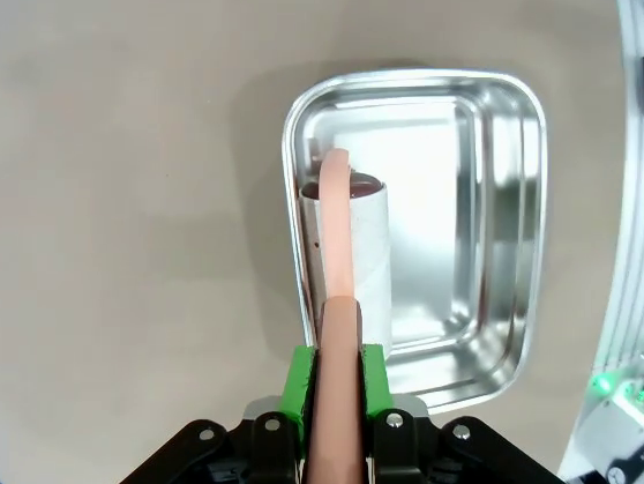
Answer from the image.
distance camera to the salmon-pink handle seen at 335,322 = 154 mm
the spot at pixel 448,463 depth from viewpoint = 91 mm
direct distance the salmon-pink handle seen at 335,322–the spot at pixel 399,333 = 129 mm
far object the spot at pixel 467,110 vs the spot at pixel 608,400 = the spot at pixel 608,400
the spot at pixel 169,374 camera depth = 264 mm
